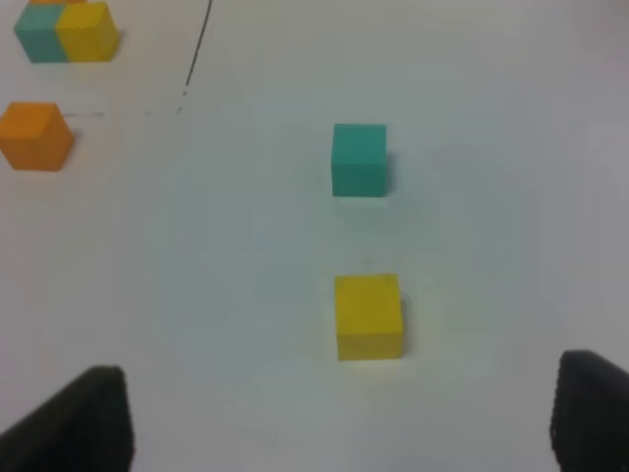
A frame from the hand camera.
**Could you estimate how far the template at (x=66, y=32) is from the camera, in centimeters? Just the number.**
54.3

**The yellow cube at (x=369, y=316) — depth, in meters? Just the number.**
0.355

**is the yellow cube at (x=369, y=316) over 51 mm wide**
No.

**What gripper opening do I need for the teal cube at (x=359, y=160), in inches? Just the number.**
1.6

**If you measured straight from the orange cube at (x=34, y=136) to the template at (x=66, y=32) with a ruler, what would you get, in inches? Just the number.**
5.5

